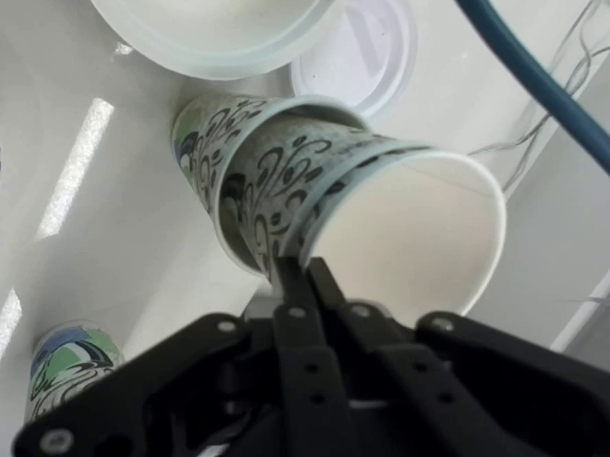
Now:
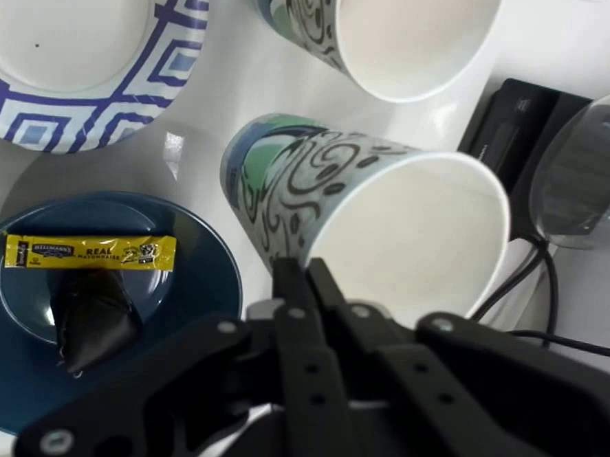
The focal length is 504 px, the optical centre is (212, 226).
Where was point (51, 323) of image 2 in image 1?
out of view
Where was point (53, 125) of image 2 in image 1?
out of view
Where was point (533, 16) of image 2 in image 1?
hidden
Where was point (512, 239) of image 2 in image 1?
hidden
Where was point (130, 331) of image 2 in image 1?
out of view
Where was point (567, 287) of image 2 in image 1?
out of view
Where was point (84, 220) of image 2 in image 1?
out of view
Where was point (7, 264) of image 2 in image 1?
out of view
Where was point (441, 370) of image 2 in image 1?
on the gripper
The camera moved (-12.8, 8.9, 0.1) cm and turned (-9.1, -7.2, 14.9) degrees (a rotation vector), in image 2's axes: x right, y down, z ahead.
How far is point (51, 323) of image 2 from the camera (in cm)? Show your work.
Same point in image 1: out of view, so can't triangulate
Depth by eye ~ 35.2 cm
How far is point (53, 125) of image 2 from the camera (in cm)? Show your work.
Same point in image 1: out of view, so can't triangulate
Depth by eye ~ 27.1 cm
